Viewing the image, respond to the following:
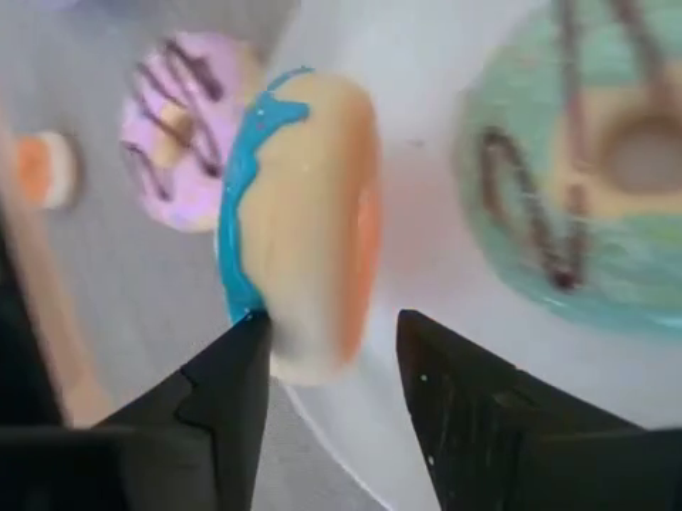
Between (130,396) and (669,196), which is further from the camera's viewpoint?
(130,396)

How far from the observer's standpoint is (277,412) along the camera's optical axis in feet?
0.669

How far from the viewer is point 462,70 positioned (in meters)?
0.148

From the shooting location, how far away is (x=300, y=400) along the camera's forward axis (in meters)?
0.180

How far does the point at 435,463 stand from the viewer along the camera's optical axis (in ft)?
0.287

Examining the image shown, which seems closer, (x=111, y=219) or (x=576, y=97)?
(x=576, y=97)

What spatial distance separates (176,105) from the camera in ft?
0.613

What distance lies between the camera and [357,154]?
102mm

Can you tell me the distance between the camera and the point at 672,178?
0.097 m

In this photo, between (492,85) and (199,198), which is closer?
(492,85)

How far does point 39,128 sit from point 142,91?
0.171 meters

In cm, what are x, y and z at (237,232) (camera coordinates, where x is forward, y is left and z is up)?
(10.2, 2.3, 0.5)

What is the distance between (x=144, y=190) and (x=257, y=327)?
138 mm

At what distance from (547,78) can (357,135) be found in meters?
0.044

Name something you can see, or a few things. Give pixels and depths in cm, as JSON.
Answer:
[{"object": "green-iced donut", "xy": [621, 169], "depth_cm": 10.1}, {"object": "blue donut", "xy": [300, 213], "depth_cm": 9.8}]

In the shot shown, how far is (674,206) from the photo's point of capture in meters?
0.097

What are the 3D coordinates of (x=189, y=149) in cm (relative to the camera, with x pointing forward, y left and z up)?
(18.4, 6.2, 4.3)

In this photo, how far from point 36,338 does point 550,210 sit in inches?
14.26
